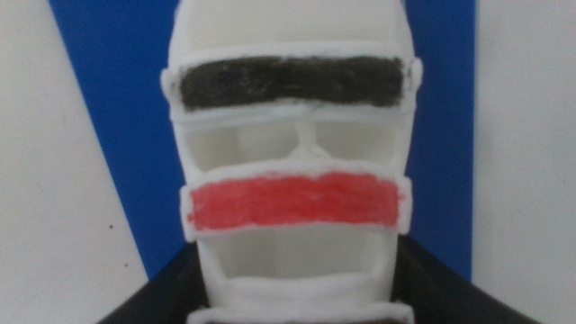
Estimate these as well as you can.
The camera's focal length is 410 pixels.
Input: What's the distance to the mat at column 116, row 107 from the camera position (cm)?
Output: Maybe 11.3 cm.
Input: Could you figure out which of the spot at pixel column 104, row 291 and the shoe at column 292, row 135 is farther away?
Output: My answer is the spot at pixel column 104, row 291.
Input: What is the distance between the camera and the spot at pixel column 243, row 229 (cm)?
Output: I'd estimate 7.9 cm.
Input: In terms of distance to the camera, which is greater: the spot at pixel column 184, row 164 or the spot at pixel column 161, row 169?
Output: The spot at pixel column 161, row 169 lies farther out.
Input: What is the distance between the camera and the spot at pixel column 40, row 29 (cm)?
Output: It's roughly 10.1 cm from the lens.
